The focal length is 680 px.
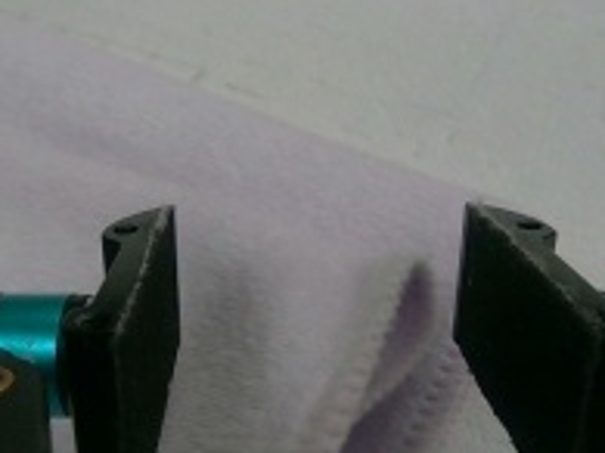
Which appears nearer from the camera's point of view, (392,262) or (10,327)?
(10,327)

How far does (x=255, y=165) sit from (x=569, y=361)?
0.332ft

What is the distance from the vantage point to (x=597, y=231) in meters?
0.16

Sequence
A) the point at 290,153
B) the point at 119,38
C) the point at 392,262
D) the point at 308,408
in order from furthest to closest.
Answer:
the point at 119,38
the point at 290,153
the point at 392,262
the point at 308,408

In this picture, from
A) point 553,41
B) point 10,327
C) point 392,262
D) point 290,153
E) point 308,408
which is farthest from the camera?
point 553,41

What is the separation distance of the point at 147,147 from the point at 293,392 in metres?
0.09

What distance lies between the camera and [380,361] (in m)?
0.12

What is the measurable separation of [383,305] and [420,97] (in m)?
0.08

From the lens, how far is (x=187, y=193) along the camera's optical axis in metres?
0.16

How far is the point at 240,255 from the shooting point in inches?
5.42

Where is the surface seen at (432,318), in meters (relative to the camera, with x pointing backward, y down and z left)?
(-0.125, 0.017, -0.024)

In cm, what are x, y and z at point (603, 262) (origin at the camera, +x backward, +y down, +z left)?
(-15.3, 0.8, -6.5)

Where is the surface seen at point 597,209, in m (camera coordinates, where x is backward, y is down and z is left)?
(-0.160, -0.004, -0.067)

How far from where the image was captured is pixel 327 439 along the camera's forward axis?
3.97 inches

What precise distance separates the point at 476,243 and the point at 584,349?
0.03m

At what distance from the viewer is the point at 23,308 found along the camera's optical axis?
0.255ft

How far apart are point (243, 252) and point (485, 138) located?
0.246 ft

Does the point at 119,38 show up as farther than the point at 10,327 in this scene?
Yes

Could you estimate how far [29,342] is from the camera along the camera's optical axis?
7.5cm

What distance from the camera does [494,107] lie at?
18.2cm

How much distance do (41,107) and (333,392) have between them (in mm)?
129

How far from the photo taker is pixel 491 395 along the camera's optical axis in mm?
94

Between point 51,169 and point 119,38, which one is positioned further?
point 119,38
